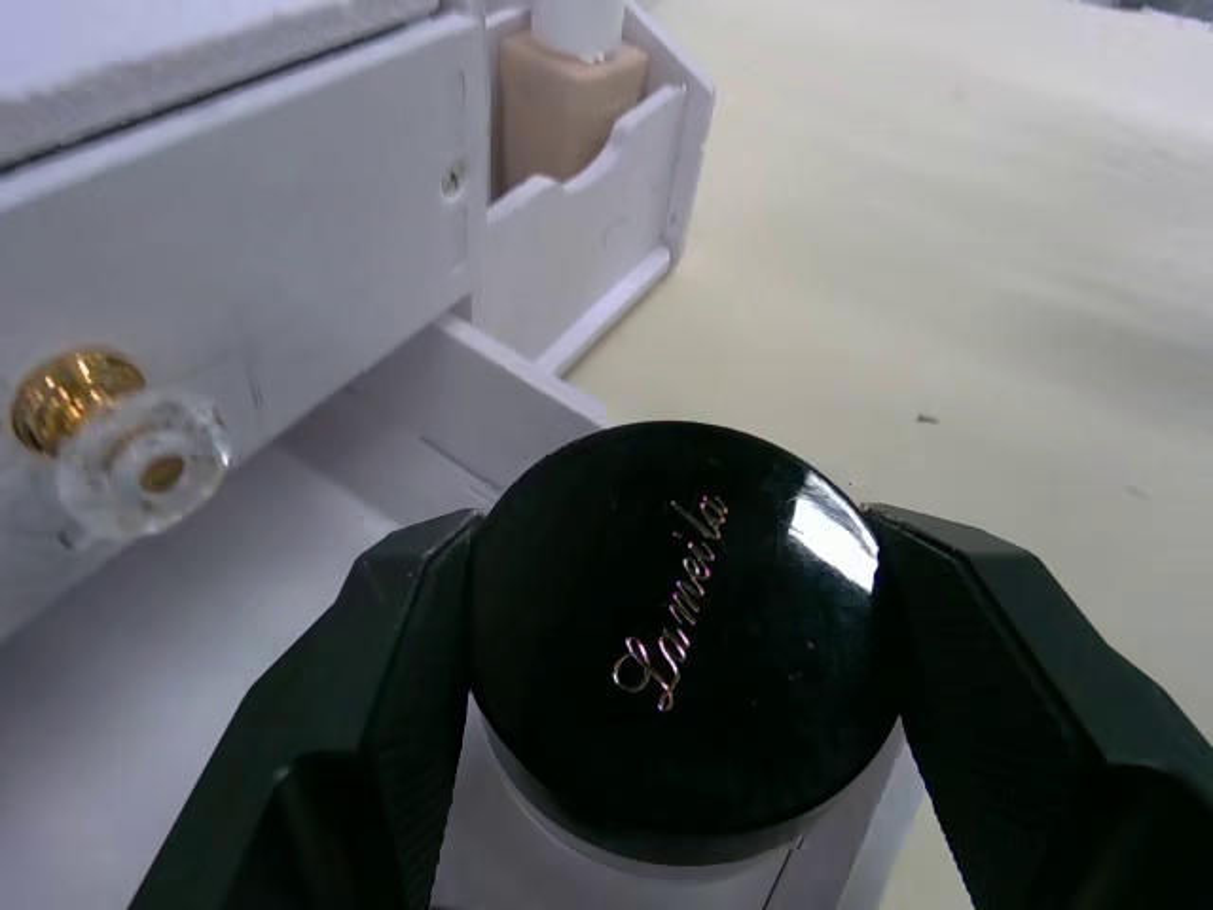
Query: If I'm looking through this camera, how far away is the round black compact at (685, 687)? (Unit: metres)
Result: 0.076 metres
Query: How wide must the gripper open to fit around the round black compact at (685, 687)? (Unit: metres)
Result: 0.044 metres
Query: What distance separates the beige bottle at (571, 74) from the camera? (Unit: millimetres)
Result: 199 millimetres
